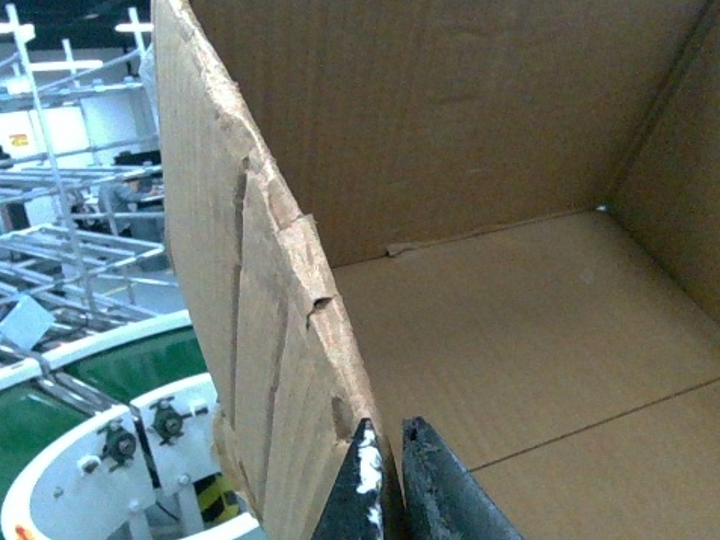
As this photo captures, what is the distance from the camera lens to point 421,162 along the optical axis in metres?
0.339

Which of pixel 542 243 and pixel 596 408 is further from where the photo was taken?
pixel 542 243

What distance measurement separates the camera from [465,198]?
0.375 meters

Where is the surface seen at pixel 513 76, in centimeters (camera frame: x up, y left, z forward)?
(9.8, -7.8, 31.5)

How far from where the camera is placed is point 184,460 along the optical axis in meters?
1.283

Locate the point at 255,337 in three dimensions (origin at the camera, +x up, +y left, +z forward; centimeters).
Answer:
(-1.7, 2.6, 14.8)

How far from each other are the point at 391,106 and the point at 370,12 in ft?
0.169

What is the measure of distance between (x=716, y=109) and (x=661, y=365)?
146mm

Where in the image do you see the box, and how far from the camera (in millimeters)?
(556, 332), 352 millimeters

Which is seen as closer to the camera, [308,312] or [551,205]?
[308,312]

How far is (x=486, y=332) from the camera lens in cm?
34.8

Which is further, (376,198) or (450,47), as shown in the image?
(376,198)

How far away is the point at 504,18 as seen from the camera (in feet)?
0.937

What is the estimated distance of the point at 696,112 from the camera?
1.177 ft

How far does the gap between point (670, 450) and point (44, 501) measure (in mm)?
1037

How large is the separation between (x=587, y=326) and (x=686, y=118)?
0.448 feet

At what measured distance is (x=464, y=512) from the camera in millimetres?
74

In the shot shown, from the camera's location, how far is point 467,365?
33.2 centimetres
